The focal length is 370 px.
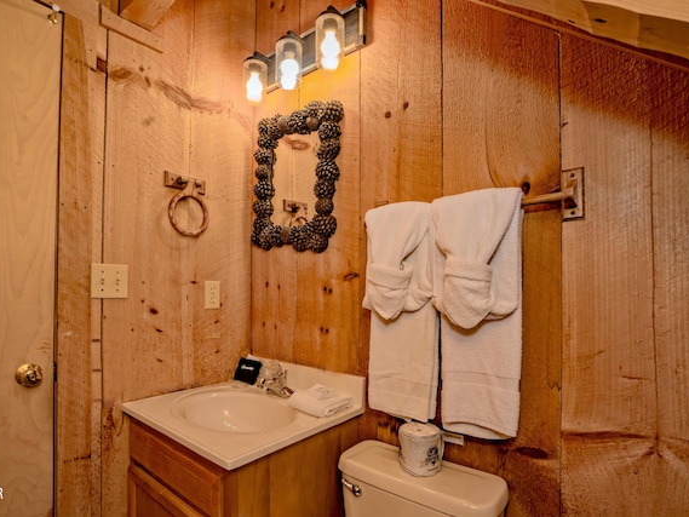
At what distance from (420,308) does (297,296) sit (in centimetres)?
57

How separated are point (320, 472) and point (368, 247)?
0.69 metres

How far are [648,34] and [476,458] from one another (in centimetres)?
101

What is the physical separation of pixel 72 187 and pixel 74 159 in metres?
0.09

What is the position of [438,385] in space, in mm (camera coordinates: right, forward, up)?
(270, 1085, -365)

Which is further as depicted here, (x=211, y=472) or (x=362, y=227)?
(x=362, y=227)

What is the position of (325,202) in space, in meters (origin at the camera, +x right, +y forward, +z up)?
(-0.07, 1.37, 0.20)

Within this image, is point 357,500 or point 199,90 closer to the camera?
point 357,500

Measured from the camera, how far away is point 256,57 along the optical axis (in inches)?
60.2

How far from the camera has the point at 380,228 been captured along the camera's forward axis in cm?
114

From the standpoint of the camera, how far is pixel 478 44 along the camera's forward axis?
42.4 inches

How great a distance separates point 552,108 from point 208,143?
123 cm

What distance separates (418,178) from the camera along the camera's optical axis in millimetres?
1183

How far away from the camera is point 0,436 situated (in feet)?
3.37

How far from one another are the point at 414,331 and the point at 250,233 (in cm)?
91

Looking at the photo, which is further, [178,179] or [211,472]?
[178,179]

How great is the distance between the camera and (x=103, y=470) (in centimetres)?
122

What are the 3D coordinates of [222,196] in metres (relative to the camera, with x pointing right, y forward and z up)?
(-0.52, 1.57, 0.26)

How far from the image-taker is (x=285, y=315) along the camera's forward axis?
4.97 feet

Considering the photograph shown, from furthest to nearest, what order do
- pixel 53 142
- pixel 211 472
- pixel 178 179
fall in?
pixel 178 179
pixel 53 142
pixel 211 472

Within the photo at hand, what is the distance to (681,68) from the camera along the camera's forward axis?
0.79 meters

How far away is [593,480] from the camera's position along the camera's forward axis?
866mm

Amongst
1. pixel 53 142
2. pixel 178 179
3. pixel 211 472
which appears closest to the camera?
pixel 211 472
